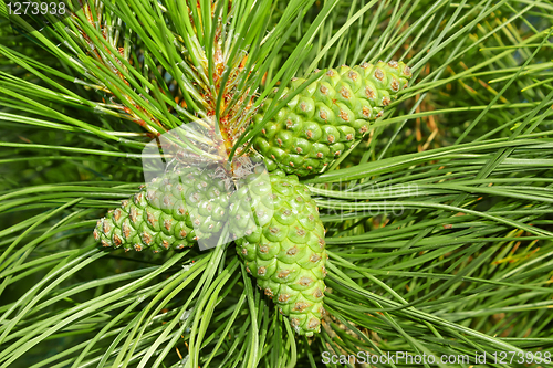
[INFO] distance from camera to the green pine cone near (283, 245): 20.9 centimetres.
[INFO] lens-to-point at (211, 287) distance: 21.6 centimetres.
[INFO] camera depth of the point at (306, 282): 21.0 centimetres.
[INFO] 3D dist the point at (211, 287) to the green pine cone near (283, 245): 3.7 centimetres.
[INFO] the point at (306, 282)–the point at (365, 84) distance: 8.8 centimetres.
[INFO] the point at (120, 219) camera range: 21.7 centimetres.
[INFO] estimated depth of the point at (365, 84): 21.4 centimetres.
